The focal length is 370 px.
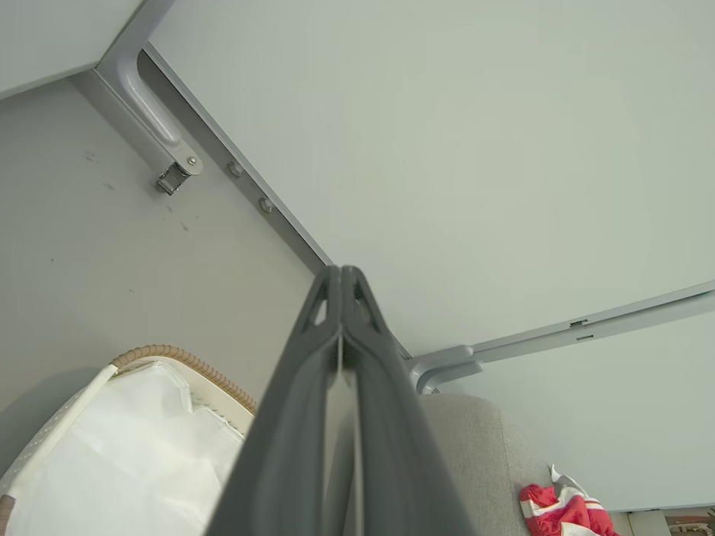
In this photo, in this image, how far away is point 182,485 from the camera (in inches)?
17.39

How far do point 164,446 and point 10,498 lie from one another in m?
0.213

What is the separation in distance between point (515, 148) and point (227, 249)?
0.544 m

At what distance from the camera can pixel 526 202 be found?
68.8 cm

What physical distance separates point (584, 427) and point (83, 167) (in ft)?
4.431

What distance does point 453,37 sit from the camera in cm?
53.3

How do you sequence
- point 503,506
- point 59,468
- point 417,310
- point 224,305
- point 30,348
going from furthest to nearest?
point 417,310 → point 224,305 → point 503,506 → point 30,348 → point 59,468

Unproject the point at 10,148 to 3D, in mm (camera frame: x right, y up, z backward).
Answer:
(-454, 157, -430)

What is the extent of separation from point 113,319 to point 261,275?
309mm

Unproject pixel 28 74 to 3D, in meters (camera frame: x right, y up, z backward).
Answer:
(-0.382, 0.225, -0.380)

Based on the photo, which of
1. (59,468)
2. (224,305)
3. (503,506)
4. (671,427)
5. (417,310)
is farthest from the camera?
(671,427)

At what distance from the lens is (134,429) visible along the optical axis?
1.321 feet

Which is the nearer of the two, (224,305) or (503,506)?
(503,506)

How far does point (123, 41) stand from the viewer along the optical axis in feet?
1.519

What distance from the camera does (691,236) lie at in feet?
2.231

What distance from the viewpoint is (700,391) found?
929mm

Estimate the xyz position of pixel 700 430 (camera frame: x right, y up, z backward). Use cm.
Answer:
(92.2, -43.9, -102.2)

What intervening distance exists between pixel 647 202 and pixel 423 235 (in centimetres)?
38.1

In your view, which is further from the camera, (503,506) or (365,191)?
(365,191)

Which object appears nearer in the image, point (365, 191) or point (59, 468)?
point (59, 468)

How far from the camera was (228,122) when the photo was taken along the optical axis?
0.664m

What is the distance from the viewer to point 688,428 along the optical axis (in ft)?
3.359

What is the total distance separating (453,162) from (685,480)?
1.320 meters
